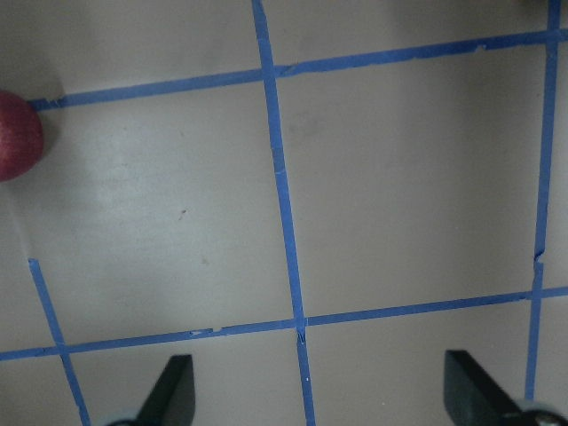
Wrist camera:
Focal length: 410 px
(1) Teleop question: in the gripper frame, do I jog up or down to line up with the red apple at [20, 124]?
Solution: It's up in the gripper's frame.
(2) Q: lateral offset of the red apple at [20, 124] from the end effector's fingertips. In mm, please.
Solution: 218 millimeters to the left, more or less.
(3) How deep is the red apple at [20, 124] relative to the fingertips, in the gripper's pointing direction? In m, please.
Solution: Approx. 0.171 meters.
